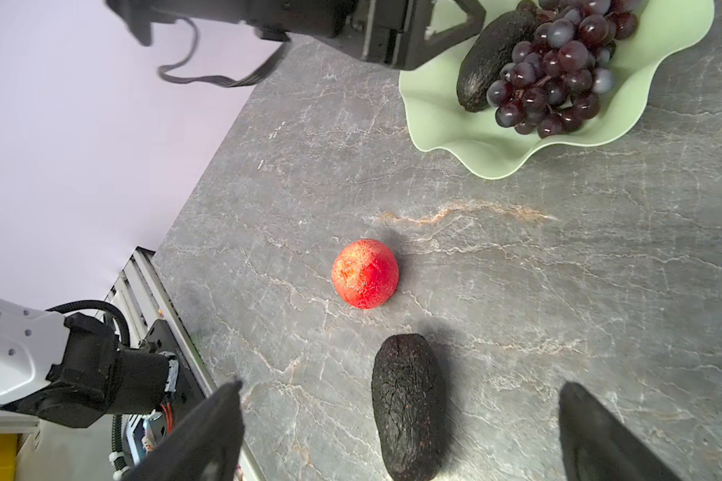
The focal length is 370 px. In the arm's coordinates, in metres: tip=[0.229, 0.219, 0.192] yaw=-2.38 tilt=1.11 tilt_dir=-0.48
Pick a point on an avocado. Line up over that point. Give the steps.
Avocado: pixel (409, 391)
Spot straight below the gripper: (557, 418)
Gap right in the picture ≈ -0.081 m
Gap up in the picture ≈ 0.016 m
Picture right, in the arm's axes = (cos(yaw), sin(yaw)) = (cos(-2.38), sin(-2.38)) = (-0.724, -0.690)
Picture up, in the arm's axes = (-sin(yaw), cos(yaw)) = (0.690, -0.724)
Move = gap right · picture right + gap up · picture up = -0.081 · (-0.724, -0.690) + 0.016 · (0.690, -0.724) = (0.070, 0.044) m
New position = tip + move = (0.229, 0.219) + (0.070, 0.044) = (0.299, 0.263) m
Distance to move = √(0.070² + 0.044²) = 0.083 m
Already lined up (within 0.02 m)? 0.083 ≥ 0.02, so no
